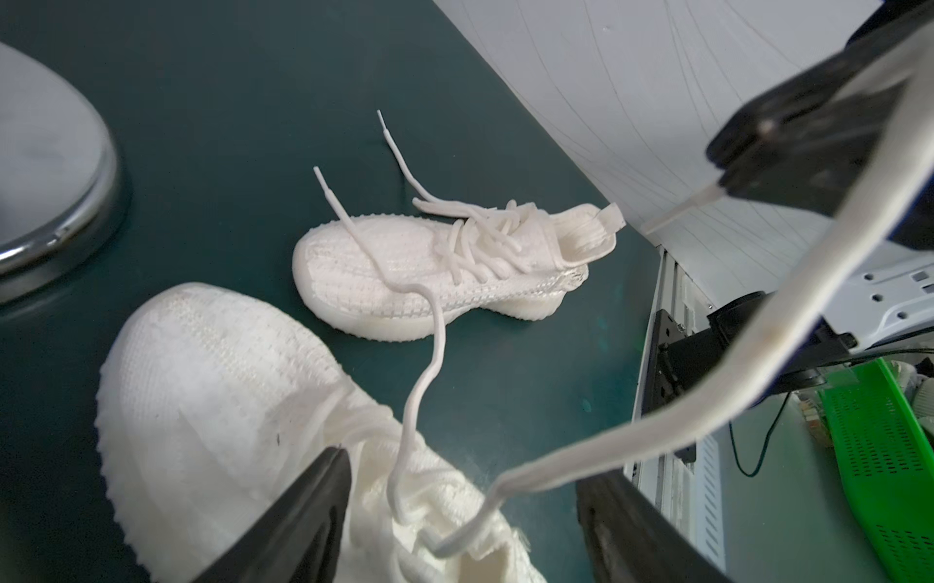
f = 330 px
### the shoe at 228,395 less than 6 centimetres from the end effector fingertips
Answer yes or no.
no

